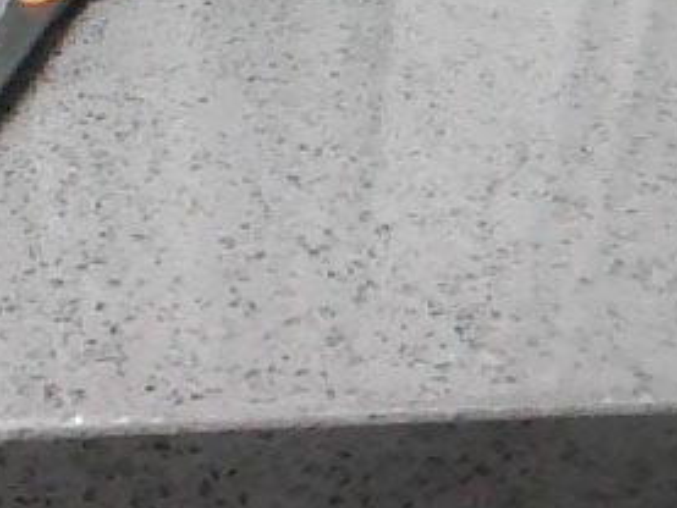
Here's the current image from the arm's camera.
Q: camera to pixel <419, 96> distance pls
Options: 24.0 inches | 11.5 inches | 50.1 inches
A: 11.5 inches
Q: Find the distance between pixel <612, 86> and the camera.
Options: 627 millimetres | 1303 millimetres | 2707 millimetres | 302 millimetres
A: 302 millimetres
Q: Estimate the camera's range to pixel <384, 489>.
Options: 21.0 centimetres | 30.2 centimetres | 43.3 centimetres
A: 21.0 centimetres
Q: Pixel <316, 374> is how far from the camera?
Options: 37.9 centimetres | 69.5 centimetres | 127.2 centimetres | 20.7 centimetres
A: 20.7 centimetres
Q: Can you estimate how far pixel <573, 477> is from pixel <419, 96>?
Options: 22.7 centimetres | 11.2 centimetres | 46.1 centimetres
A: 11.2 centimetres
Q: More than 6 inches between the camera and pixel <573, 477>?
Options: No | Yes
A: Yes
